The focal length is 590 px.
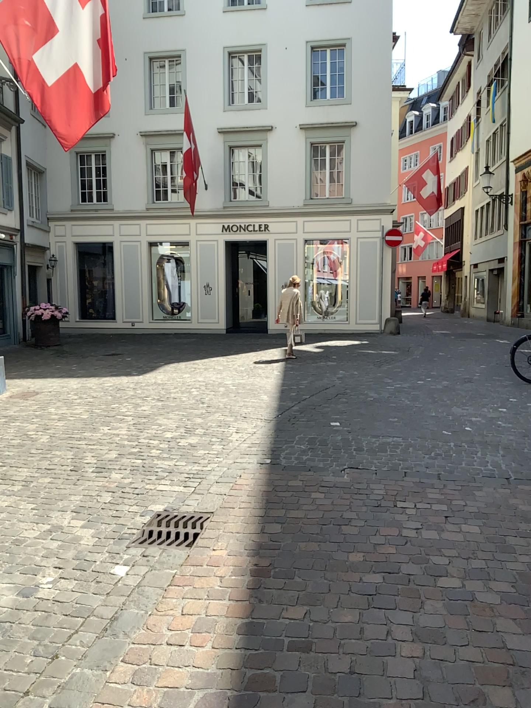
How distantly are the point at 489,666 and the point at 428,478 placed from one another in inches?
87.5

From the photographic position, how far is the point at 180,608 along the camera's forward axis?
105 inches

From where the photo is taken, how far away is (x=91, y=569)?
305 cm

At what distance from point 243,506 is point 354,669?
1775 mm

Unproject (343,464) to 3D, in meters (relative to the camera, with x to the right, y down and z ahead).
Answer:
(0.61, 0.91, 4.75)

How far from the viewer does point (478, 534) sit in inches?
132

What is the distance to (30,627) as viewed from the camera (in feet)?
8.30

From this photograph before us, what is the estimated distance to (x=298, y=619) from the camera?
8.31 ft

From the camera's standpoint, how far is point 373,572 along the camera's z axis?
2.93 meters

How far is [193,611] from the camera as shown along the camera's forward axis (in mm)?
2639

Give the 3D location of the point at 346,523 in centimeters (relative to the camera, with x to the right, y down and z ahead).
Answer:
(48, 103, 356)

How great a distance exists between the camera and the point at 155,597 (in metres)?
2.79

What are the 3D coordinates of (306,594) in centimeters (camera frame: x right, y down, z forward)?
(19, 112, 274)

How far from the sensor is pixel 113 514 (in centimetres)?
379

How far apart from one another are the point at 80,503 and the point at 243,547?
4.35 ft
